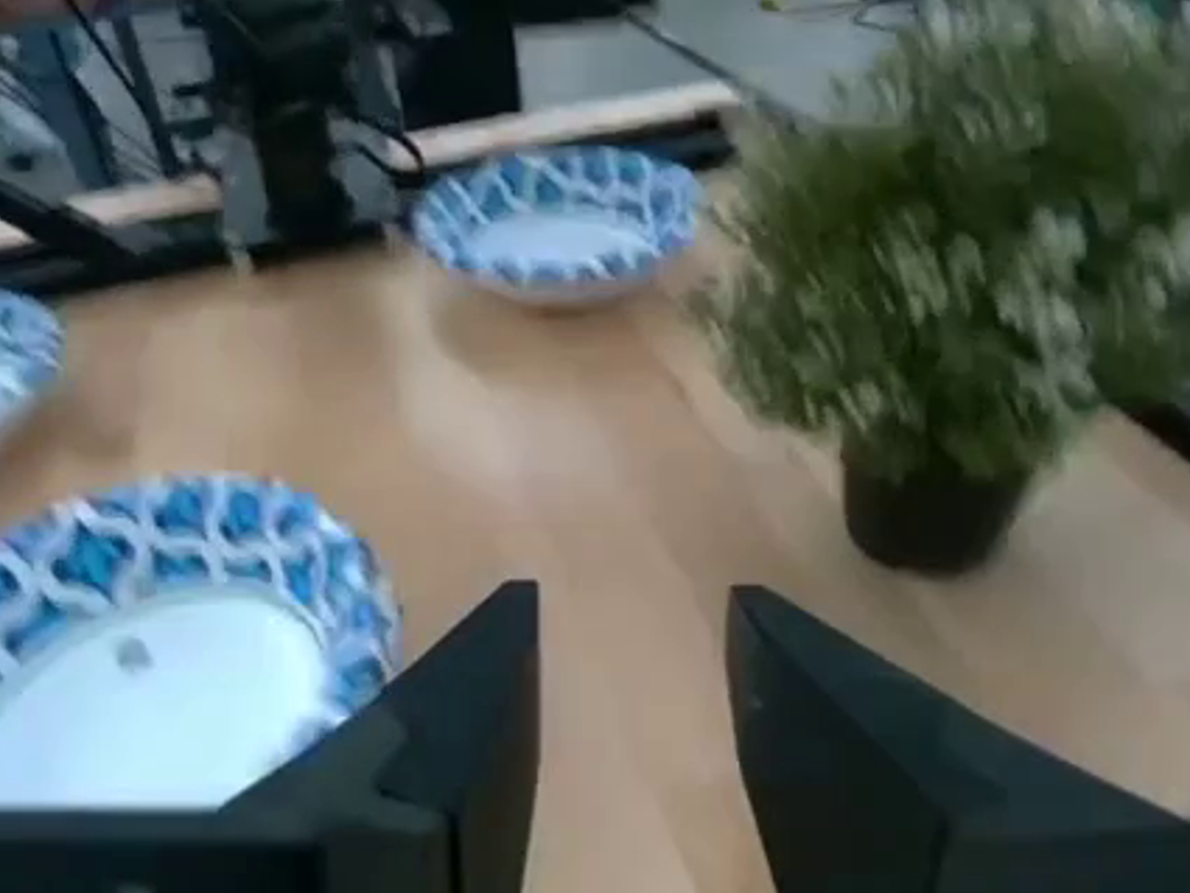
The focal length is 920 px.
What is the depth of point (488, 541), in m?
0.407
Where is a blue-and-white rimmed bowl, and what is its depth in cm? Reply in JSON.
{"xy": [141, 648], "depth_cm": 35.6}
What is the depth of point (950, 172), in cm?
25.1
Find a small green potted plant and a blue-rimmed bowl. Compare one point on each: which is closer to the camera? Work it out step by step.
Small green potted plant: pixel (1029, 239), depth ~ 23.7 cm
Blue-rimmed bowl: pixel (555, 225), depth ~ 61.1 cm
Comparison: 23.7 < 61.1
Closer to the camera: small green potted plant
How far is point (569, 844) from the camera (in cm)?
29.6
